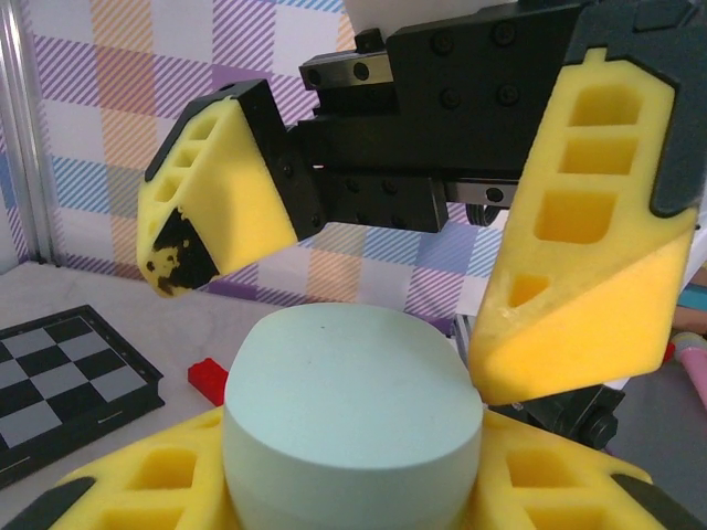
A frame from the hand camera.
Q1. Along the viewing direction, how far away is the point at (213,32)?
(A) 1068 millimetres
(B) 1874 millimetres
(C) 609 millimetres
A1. C

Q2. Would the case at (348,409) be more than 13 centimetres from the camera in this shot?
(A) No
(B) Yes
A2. A

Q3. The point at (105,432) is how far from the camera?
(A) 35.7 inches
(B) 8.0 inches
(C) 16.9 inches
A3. C

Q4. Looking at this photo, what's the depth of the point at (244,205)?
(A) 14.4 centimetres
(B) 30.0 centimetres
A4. A

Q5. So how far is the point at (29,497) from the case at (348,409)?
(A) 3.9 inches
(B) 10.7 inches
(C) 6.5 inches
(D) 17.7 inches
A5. D

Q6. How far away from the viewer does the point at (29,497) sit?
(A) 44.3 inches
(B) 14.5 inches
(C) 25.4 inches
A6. B

